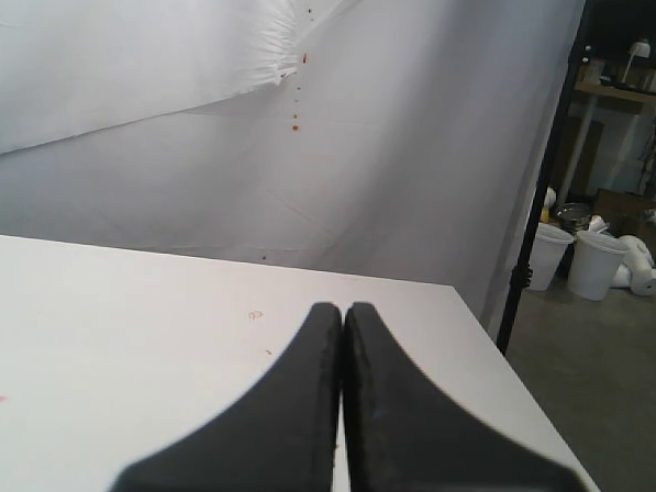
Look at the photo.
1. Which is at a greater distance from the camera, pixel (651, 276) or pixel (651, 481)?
Pixel (651, 276)
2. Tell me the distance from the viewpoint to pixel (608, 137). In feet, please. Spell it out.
Thirteen feet
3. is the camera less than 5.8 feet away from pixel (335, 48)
Yes
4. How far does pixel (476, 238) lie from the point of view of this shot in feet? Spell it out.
Four feet
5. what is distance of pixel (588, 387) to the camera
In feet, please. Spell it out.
Seven feet
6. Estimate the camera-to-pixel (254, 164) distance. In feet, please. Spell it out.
Three feet
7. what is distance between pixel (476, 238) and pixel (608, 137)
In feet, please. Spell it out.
Eleven feet
